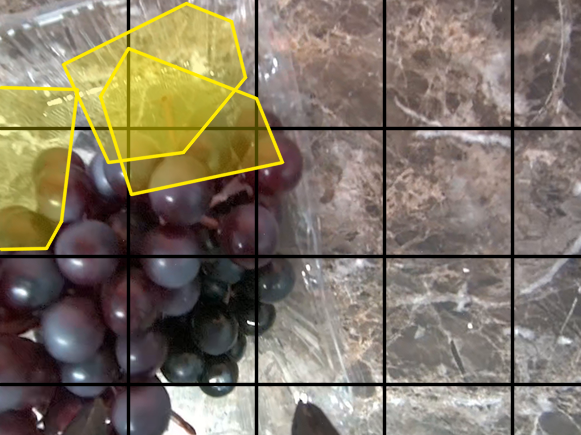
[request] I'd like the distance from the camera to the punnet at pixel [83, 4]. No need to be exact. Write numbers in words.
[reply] Seventeen centimetres
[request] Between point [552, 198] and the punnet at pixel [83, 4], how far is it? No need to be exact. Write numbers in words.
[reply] Twenty-six centimetres
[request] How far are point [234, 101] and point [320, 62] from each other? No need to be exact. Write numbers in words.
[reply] Five centimetres
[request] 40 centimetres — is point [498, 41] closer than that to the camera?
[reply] Yep
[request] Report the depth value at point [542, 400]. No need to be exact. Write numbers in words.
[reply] Twenty-three centimetres
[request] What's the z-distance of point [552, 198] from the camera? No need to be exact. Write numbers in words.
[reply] Twenty-three centimetres
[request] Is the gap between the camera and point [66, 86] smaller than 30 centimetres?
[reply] Yep
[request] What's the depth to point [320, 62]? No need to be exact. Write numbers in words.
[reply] Twenty centimetres
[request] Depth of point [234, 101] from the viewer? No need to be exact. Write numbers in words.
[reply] Nineteen centimetres
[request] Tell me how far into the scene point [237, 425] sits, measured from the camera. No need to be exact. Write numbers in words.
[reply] Nineteen centimetres
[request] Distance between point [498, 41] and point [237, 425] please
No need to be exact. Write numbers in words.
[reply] Twenty-three centimetres
